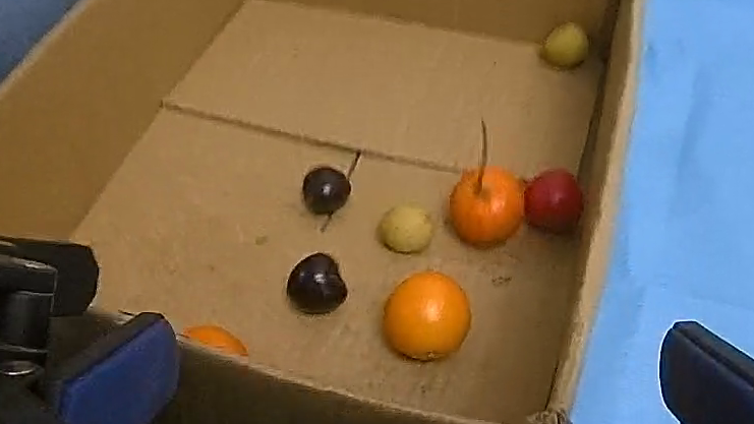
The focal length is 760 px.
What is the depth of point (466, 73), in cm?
49.0
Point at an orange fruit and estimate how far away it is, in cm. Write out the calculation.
Position in the image: (424, 312)
Edges: (426, 271), (426, 360)
Size in pixels = 360 - 271 = 89 px
Actual size: about 3.9 cm
Distance = focal length * actual size / size in pixels = 760 * 3.9 / 89 = 33.3 cm
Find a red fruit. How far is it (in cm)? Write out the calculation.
Position in the image: (555, 202)
Edges: (554, 170), (554, 232)
Size in pixels = 232 - 170 = 62 px
Actual size: about 3.2 cm
Distance = focal length * actual size / size in pixels = 760 * 3.2 / 62 = 39.2 cm
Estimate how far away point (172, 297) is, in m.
0.363
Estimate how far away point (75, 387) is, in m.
0.093
